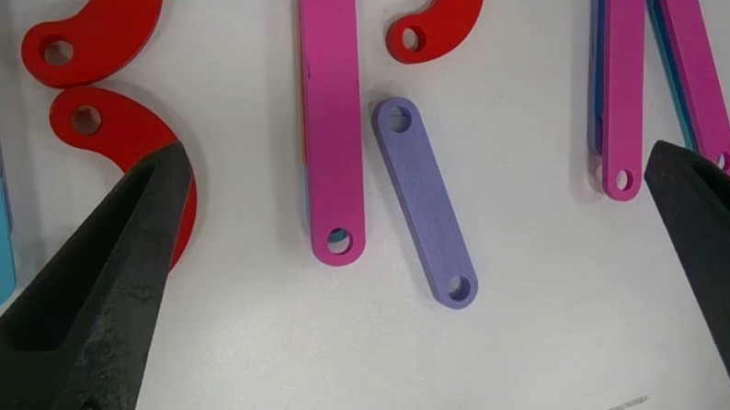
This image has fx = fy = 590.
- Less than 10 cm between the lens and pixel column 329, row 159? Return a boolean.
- false
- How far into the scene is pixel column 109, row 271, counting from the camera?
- ~8.4 cm
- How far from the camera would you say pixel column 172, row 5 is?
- ~19.9 cm
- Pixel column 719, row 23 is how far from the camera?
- ~28.9 cm
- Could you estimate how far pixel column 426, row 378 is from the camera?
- ~24.2 cm
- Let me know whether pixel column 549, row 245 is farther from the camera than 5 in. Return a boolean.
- true
